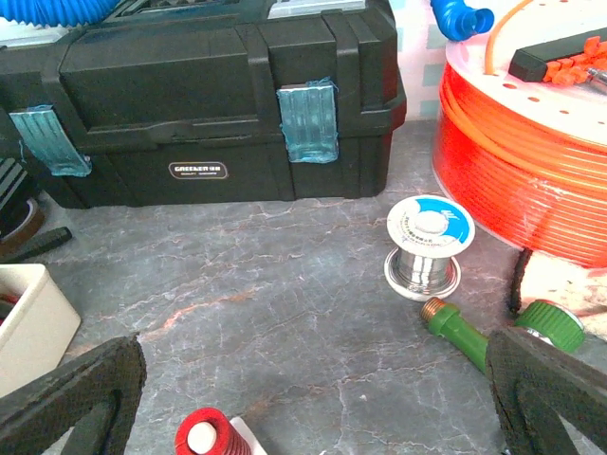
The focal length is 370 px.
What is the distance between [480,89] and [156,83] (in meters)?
0.26

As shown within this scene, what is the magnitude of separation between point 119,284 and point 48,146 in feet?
0.47

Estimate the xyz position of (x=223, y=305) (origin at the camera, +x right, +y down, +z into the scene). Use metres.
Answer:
(-0.068, 0.070, 0.325)

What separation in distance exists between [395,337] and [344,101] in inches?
7.53

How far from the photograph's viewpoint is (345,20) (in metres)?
0.26

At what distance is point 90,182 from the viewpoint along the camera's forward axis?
0.39 metres

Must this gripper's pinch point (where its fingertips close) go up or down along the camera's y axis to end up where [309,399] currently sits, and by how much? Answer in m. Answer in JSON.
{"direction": "down", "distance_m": 0.091}

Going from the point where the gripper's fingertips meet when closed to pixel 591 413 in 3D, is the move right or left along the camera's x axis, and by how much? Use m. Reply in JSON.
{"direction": "right", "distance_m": 0.048}

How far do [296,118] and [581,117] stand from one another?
0.667ft

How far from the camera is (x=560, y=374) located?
0.222 ft

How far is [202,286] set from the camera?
341 mm

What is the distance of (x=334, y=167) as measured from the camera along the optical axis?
0.36m

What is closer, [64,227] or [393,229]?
[393,229]

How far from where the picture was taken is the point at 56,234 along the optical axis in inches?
15.47

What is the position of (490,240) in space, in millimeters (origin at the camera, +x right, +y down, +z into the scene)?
(176, 13, 339)

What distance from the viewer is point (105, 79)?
29.2cm

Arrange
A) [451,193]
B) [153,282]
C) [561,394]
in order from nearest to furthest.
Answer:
1. [561,394]
2. [153,282]
3. [451,193]

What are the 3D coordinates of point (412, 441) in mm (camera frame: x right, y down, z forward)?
(72, 140, 237)

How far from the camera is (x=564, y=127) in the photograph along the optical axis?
247 millimetres

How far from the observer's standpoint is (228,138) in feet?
1.05

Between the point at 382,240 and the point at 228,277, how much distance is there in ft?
0.50

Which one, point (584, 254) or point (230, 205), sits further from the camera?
point (230, 205)

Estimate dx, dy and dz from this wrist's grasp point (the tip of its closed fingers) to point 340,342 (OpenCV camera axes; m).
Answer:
(0.030, 0.059, 0.194)

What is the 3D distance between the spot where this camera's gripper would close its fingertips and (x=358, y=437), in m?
0.18

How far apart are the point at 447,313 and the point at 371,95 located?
0.18 m

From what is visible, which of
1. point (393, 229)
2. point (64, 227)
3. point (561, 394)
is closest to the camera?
point (561, 394)
